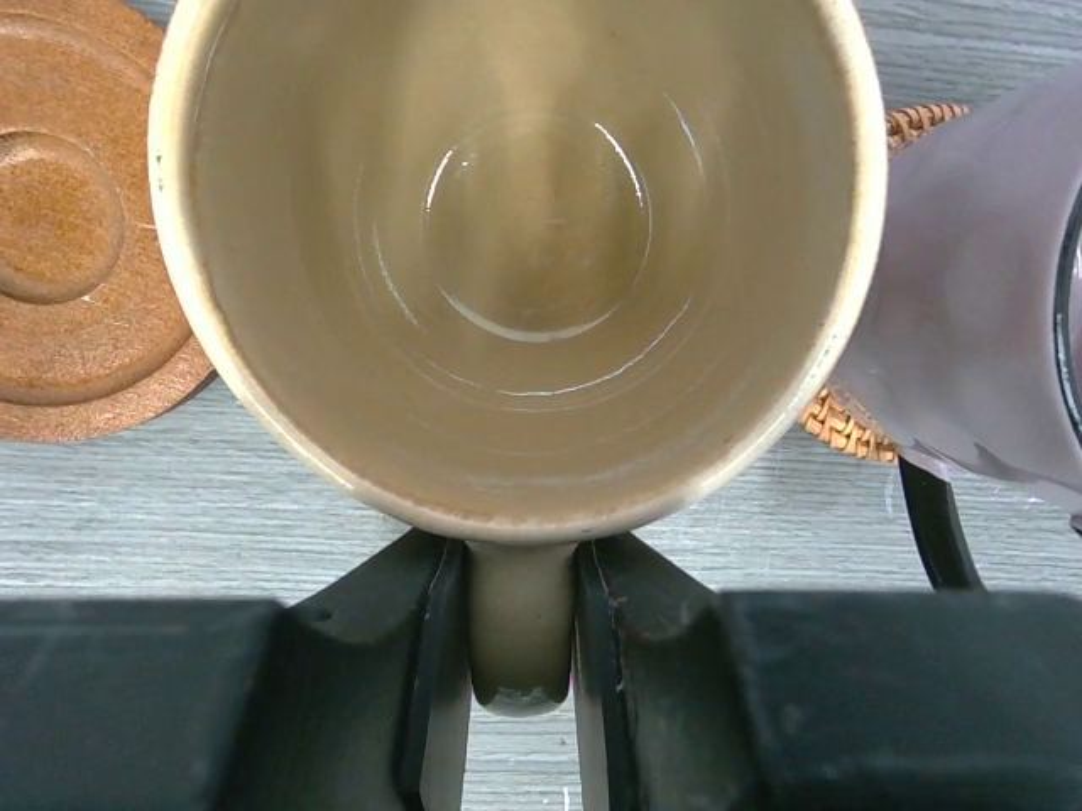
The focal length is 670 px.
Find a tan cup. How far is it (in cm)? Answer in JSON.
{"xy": [528, 261], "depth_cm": 14.1}
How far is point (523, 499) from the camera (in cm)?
9.1
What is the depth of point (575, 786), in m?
0.204
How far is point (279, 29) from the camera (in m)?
0.087
